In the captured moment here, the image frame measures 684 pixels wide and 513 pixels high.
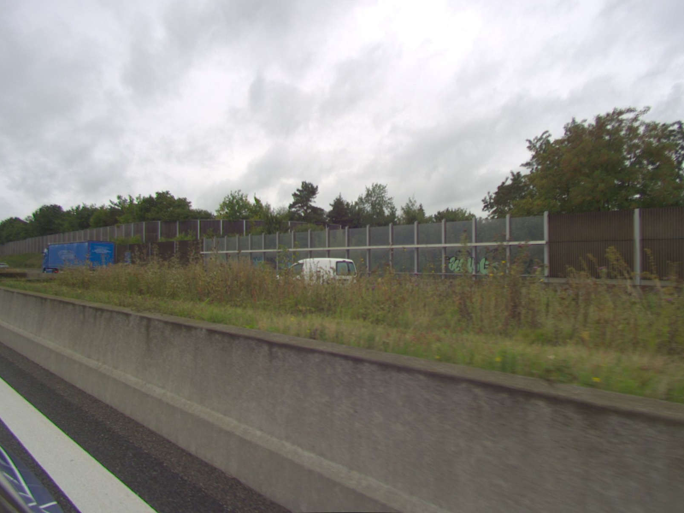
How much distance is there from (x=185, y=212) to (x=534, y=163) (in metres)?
59.1

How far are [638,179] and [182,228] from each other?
68.9 metres

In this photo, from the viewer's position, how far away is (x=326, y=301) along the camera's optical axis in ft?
17.5

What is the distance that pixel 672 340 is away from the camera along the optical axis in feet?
9.33

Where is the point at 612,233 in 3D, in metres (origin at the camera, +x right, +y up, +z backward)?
(12.81, 1.05, -19.91)

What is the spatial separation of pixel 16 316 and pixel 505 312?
8030 mm

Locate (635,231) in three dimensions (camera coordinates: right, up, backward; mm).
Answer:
(13515, 1126, -19319)

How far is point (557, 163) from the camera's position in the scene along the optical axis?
101 feet

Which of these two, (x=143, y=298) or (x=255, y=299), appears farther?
(x=143, y=298)

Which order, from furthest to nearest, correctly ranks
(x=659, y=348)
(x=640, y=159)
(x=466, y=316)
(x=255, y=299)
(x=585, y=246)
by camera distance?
(x=640, y=159) > (x=585, y=246) > (x=255, y=299) > (x=466, y=316) > (x=659, y=348)

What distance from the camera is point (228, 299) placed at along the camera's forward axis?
22.4 feet

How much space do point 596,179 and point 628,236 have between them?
7.48m

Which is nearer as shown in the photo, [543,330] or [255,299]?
[543,330]

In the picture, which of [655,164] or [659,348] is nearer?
[659,348]

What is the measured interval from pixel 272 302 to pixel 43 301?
348cm

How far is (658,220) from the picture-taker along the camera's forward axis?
18.7 m

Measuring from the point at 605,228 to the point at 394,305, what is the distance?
1929 centimetres

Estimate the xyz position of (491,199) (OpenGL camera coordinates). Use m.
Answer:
(14.79, 5.49, -41.96)

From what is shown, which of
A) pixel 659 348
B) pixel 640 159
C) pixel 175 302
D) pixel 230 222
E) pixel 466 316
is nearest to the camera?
pixel 659 348

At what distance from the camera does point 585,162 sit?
26.0 meters

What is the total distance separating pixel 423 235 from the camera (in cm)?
2734

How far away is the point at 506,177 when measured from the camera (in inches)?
1546

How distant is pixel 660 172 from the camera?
24.9 meters
